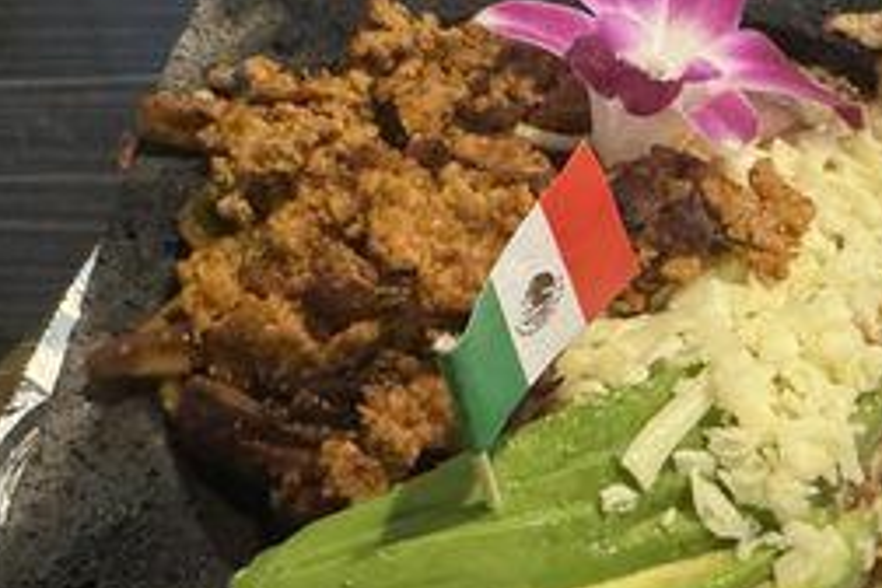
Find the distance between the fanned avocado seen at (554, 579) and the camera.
It's 34.7 cm away.
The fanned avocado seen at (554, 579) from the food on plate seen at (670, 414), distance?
Approximately 3.2 cm.
